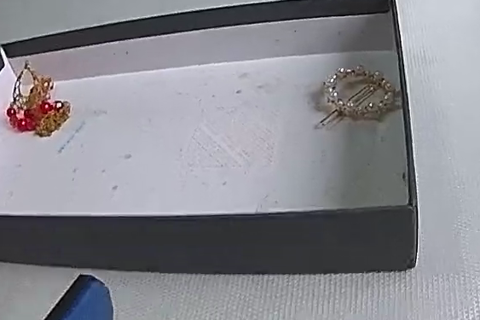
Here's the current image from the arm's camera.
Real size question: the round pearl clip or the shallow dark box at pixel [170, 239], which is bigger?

The shallow dark box

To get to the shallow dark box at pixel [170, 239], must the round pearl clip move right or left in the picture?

Left

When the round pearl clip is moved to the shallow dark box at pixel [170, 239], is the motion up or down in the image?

Down

